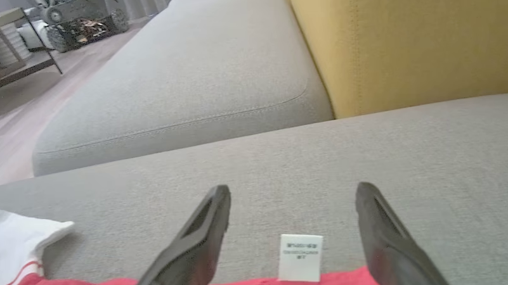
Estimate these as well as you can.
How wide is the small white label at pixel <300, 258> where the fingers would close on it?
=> 2.8 centimetres
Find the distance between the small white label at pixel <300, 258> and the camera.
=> 20.5 centimetres
